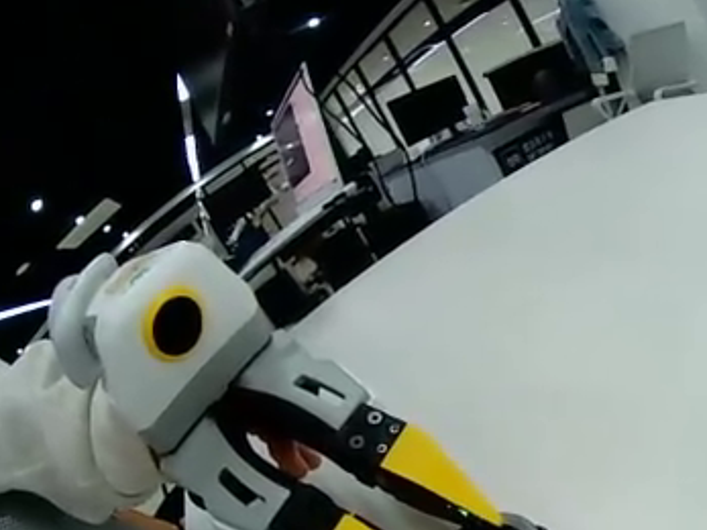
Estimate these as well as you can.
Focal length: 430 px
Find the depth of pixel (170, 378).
In camera coordinates, pixel (170, 378) has a depth of 155 mm.

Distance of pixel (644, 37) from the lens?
The distance from the camera to pixel (644, 37) is 1632 mm.

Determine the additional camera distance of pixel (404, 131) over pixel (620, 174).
The depth gap between pixel (620, 174) and the farther pixel (404, 131) is 2273 mm.

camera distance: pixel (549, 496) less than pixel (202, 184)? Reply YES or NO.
YES

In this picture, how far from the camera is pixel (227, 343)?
From where the picture was taken, pixel (227, 343) is about 173 mm away.

